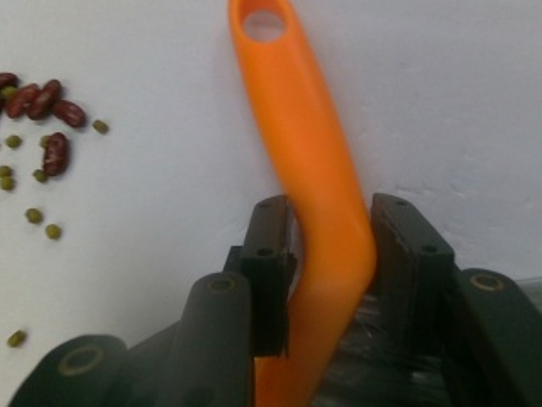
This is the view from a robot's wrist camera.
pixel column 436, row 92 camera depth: 118 mm.
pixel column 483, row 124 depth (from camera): 112 mm.
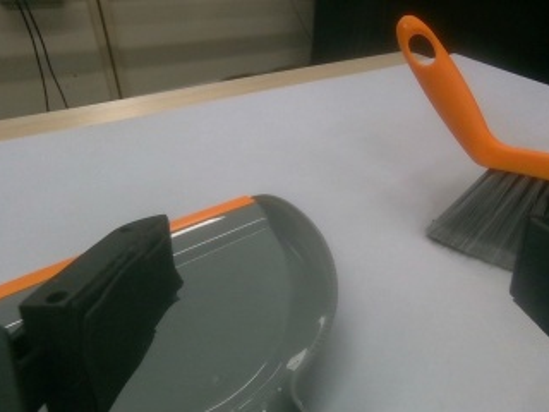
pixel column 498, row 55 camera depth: 864 mm.
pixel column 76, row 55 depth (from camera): 1265 mm.
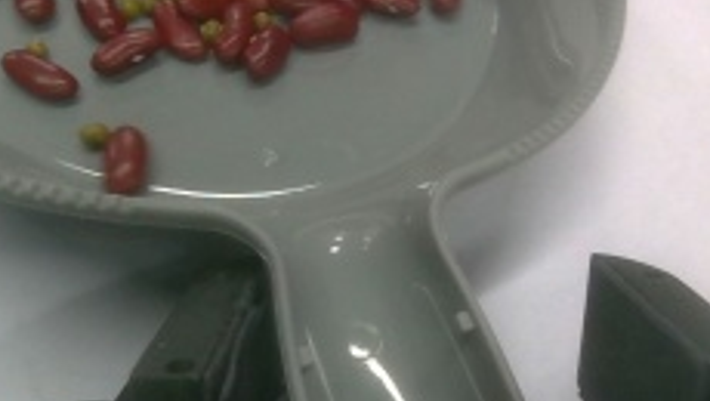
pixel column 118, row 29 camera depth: 148 mm.
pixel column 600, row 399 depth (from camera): 87 mm.
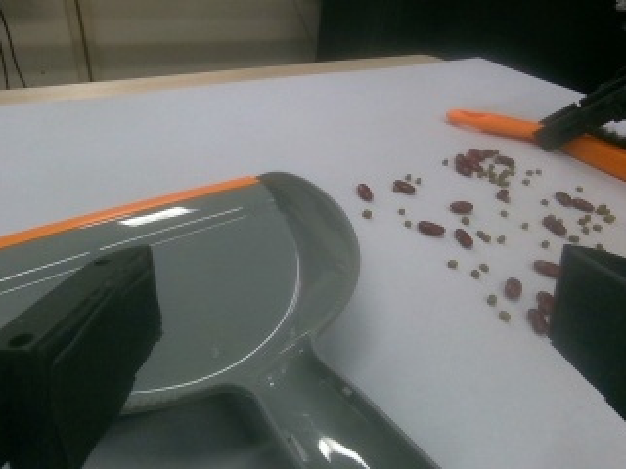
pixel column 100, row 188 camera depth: 256 mm.
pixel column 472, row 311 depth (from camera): 210 mm.
